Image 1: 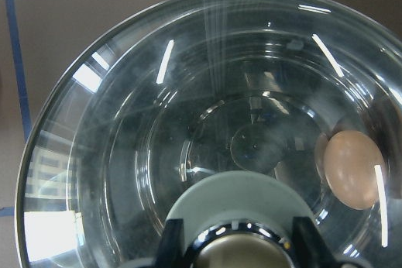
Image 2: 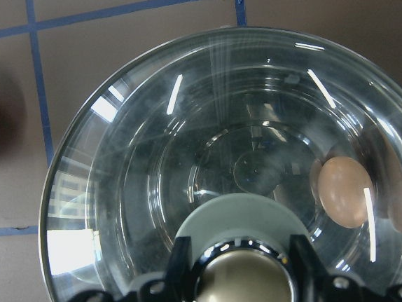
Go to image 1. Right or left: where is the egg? right
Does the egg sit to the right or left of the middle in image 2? right
